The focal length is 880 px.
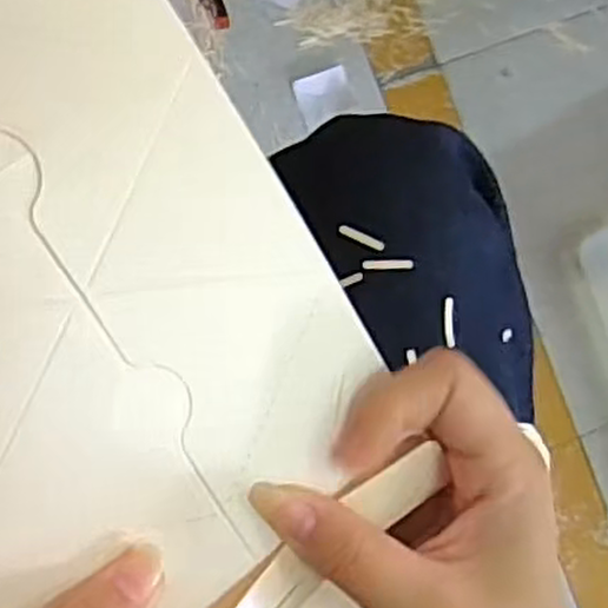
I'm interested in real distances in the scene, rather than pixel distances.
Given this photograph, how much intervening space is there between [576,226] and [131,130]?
92.4 cm

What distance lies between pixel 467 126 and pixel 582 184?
162 mm

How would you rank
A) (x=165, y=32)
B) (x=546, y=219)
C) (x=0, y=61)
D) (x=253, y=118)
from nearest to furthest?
(x=0, y=61) → (x=165, y=32) → (x=253, y=118) → (x=546, y=219)

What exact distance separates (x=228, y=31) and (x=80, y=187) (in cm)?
77.1

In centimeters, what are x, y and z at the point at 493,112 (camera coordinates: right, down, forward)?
(21.4, -21.9, 102.9)

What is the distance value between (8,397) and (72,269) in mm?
34

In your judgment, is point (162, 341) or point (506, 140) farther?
point (506, 140)

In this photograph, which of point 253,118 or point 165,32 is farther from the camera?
point 253,118

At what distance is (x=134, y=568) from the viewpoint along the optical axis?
8.69 inches

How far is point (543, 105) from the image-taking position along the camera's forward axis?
1.048 m

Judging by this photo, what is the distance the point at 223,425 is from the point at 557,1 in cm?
95.5

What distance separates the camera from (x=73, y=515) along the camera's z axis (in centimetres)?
21.5

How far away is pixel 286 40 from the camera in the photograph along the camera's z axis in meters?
0.950

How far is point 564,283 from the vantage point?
3.480 feet

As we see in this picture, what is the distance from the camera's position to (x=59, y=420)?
8.29 inches

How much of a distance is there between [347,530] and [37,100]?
13.7 centimetres

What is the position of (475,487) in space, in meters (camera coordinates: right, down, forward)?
(0.047, 0.051, 0.252)

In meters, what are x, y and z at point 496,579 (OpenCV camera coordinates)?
(0.052, 0.076, 0.249)

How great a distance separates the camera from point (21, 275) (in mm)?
204

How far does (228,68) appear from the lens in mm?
935

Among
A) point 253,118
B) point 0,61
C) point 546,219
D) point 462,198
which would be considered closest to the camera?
point 0,61

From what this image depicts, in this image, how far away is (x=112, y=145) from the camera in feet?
0.706

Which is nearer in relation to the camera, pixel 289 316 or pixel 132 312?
pixel 132 312
